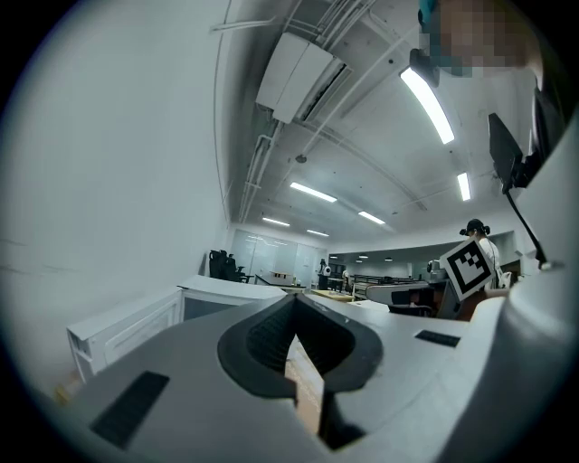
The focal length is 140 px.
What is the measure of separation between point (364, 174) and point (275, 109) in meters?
2.817

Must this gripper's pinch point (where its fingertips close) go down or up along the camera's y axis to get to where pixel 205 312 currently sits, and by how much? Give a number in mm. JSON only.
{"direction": "down", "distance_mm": 226}

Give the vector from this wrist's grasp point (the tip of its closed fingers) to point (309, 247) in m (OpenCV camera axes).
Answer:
(0.832, 0.674, 5.860)

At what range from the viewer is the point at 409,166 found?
2.301 meters

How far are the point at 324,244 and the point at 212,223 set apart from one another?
15.916 ft

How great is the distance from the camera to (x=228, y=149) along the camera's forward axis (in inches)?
67.20

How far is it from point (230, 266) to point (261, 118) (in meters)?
2.985

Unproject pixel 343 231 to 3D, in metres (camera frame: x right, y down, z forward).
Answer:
(2.417, 0.003, 6.049)

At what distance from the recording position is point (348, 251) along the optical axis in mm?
5685

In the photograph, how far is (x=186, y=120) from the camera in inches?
20.69

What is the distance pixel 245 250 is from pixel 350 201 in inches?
176.02

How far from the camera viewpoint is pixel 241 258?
5299 millimetres

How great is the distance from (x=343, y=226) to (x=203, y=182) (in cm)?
587.1

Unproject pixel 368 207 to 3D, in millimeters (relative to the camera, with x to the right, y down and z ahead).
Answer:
(2854, -864, 4576)

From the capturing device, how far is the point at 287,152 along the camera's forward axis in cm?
299.8

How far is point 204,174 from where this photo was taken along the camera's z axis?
1.176 m

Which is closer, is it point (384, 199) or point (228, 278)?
point (228, 278)

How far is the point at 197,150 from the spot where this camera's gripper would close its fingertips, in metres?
1.205

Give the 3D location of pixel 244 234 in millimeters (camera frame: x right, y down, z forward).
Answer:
(-1928, 154, 5515)

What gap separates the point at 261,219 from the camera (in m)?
5.789

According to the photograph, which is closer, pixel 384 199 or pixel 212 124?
pixel 212 124

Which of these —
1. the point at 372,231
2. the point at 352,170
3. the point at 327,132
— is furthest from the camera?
the point at 372,231

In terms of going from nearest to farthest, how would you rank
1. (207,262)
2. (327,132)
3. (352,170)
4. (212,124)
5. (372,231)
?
(212,124), (327,132), (207,262), (352,170), (372,231)

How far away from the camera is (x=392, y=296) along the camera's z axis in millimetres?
166

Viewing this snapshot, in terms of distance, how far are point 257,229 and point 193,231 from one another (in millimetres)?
4404

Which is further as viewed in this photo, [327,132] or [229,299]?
[327,132]

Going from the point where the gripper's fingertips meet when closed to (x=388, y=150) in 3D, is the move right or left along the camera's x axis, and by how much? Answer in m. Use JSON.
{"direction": "right", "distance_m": 1.934}
